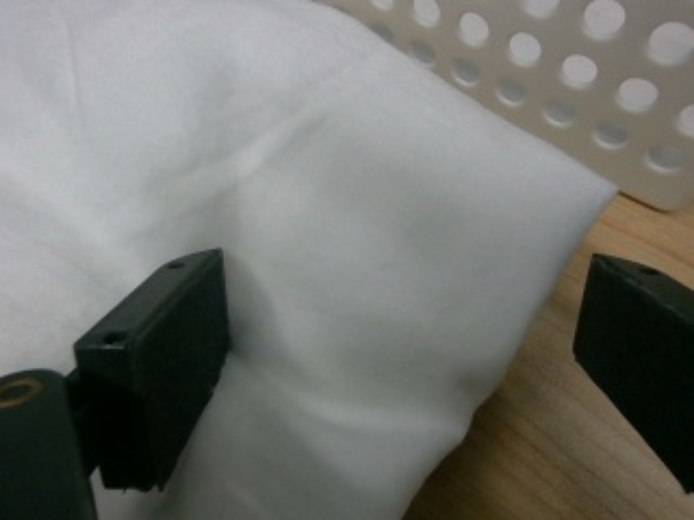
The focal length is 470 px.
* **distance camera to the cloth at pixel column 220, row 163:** 10.9 cm.
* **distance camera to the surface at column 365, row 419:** 8.7 cm.
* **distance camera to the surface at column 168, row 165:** 11.4 cm.
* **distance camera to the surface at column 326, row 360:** 9.0 cm.
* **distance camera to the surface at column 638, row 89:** 11.3 cm.
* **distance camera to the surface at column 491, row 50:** 12.9 cm.
